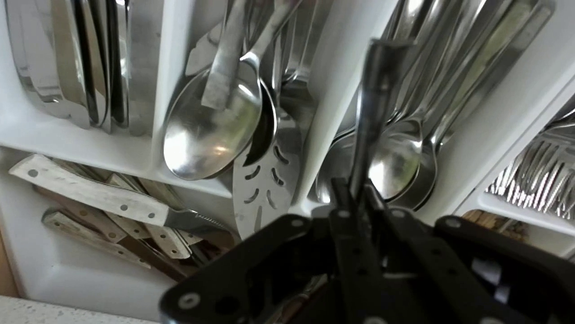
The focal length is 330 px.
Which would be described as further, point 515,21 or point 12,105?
point 12,105

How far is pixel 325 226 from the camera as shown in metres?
0.127

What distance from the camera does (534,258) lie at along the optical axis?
10.1cm

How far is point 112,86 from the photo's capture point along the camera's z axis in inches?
9.70

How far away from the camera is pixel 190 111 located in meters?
0.224

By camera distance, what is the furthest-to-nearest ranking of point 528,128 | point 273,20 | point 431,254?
point 528,128, point 273,20, point 431,254

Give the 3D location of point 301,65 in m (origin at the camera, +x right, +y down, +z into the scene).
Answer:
(0.008, -0.070, 0.236)

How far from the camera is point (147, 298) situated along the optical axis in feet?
1.236

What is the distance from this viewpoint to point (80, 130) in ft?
0.850

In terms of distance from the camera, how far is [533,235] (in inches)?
13.12

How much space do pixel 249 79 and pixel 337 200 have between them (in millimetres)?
120

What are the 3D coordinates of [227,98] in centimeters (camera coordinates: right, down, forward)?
(-4.3, -4.5, 22.8)

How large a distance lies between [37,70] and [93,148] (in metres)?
0.064

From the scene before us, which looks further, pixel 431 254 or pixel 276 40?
pixel 276 40

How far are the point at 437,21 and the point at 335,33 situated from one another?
0.067m

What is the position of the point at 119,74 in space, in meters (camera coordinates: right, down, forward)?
(-0.125, -0.065, 0.241)

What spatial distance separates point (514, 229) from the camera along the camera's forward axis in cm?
33.1

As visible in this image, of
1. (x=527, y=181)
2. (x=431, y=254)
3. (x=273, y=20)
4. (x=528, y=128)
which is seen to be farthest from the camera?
(x=527, y=181)

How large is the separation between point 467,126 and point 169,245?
28.8 centimetres

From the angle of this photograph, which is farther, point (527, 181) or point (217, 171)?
point (527, 181)

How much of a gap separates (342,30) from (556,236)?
0.986ft

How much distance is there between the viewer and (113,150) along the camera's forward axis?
0.260 m

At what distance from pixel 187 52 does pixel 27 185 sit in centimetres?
19.2
